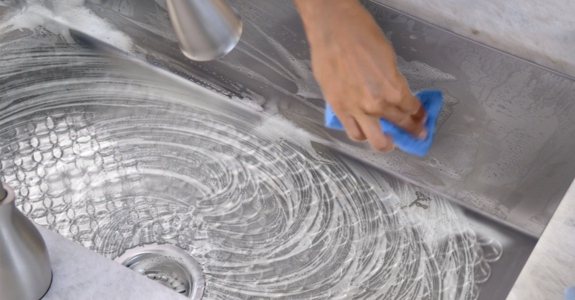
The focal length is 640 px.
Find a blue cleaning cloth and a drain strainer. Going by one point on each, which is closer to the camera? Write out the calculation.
Blue cleaning cloth: at (399, 133), depth: about 70.1 cm
Drain strainer: at (166, 266), depth: about 81.1 cm
Compare the depths: 70.1 < 81.1
Closer: blue cleaning cloth
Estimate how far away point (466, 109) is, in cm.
72.2
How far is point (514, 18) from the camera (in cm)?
66.5
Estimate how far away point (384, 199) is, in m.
0.855
